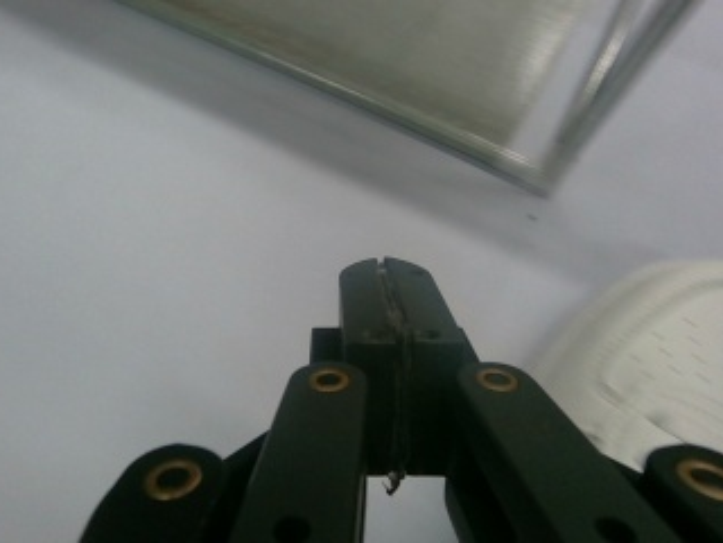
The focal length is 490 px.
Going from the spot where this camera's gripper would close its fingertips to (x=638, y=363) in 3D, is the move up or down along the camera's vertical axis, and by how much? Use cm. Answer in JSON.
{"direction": "down", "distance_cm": 2.3}

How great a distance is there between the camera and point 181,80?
274 millimetres

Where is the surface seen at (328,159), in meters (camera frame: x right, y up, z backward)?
(-0.017, 0.059, -0.257)

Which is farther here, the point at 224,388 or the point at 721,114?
the point at 721,114

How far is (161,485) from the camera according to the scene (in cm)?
5.4

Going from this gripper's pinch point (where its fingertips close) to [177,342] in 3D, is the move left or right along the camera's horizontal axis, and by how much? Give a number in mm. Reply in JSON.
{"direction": "left", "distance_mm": 84}

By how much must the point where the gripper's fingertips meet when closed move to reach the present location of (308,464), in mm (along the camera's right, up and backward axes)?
(-9, -15, 58)

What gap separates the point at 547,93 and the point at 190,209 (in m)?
0.207

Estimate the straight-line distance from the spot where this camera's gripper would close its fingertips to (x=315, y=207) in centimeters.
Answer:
14.0

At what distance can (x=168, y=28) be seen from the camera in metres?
0.290

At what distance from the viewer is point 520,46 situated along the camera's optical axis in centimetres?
29.8

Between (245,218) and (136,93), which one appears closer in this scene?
(245,218)

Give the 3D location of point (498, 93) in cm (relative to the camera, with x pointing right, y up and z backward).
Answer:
(7.7, 10.0, -28.1)

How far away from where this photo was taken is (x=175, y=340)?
0.698 ft

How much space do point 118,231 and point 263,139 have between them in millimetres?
88

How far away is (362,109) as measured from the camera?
0.272 m

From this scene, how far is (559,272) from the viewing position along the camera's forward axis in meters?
0.238

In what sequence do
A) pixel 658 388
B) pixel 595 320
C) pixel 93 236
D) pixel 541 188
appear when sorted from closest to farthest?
pixel 658 388 → pixel 595 320 → pixel 93 236 → pixel 541 188

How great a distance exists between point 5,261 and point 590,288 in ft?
0.905

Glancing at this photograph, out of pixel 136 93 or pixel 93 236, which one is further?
pixel 136 93

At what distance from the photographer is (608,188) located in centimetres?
25.9

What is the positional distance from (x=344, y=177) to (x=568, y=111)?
13.3 centimetres

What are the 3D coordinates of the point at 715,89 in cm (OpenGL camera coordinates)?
(20.4, 10.5, -29.2)

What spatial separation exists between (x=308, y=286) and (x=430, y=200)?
0.077m

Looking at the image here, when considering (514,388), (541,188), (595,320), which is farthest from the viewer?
(541,188)

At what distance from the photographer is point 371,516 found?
0.189 meters

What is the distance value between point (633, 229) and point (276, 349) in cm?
18.4
